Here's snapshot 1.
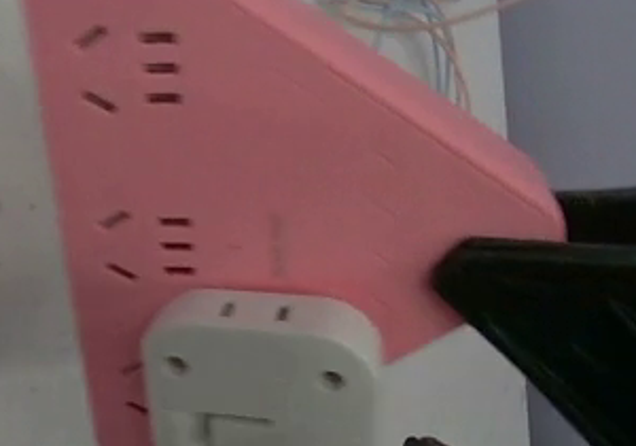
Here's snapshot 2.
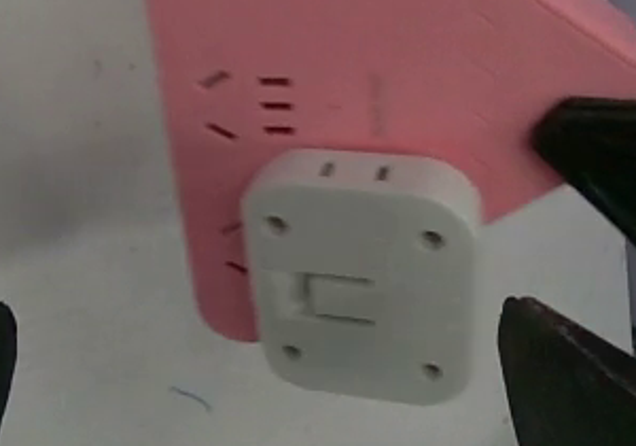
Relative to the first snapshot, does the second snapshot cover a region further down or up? down
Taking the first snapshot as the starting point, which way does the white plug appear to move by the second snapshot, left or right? right
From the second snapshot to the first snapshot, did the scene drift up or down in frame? down
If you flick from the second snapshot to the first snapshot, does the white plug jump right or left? left
